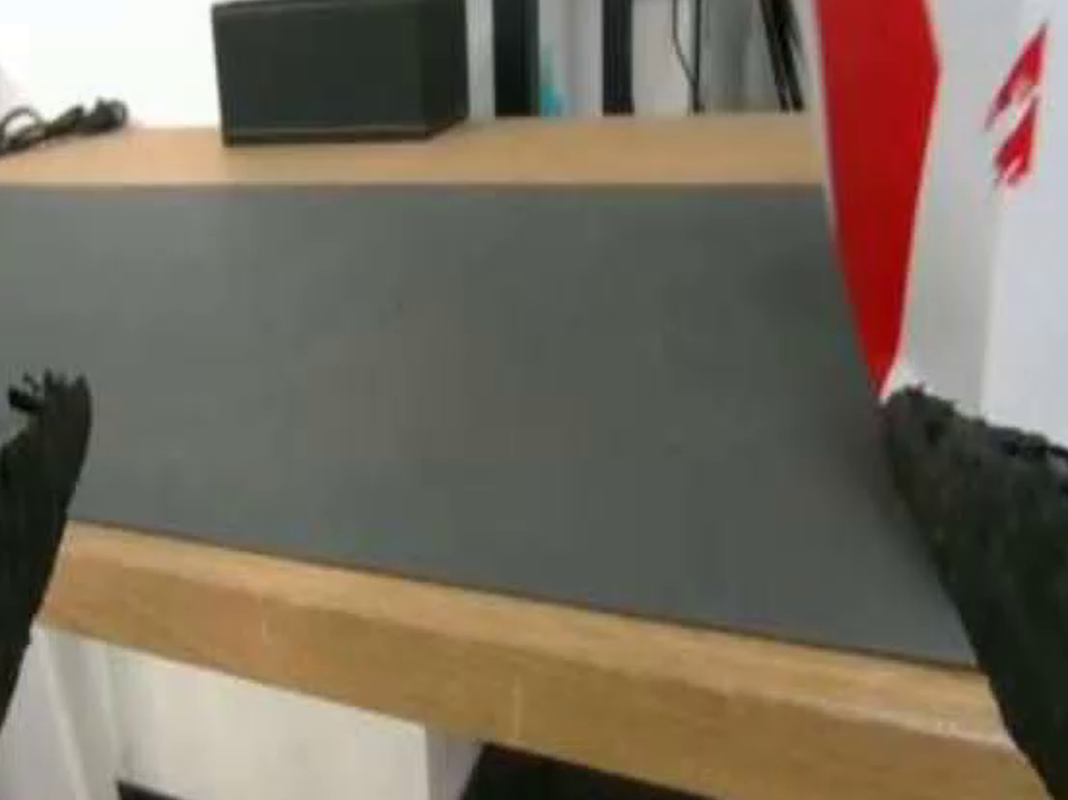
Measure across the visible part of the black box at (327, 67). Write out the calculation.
Actual size ≈ 22.4 cm
Endpoints: (219, 78), (466, 55)
Apparent size = √((466 - 219)² + (78 - 55)²) = 248 px
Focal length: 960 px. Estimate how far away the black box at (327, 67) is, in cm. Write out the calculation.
Distance = focal length × actual size / apparent size = 960 × 22.4 / 248 = 86.7 cm
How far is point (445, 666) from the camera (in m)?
0.250
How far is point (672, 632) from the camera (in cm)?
23.4
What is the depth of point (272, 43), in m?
0.836
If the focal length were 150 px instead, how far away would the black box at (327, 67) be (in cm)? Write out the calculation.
Distance = focal length × actual size / apparent size = 150 × 22.4 / 248 = 13.5 cm
